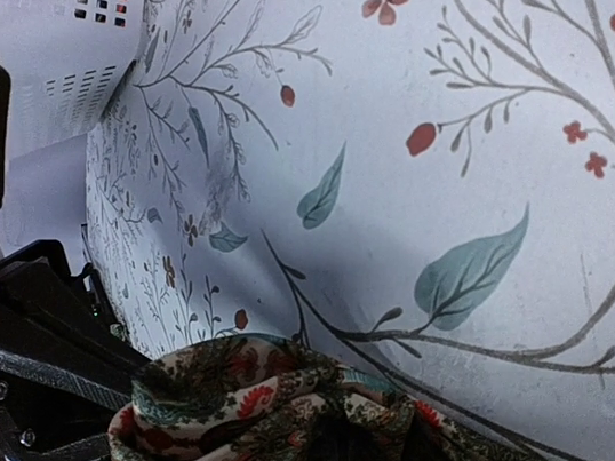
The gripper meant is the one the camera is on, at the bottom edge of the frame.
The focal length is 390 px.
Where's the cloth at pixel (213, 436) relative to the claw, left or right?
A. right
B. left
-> B
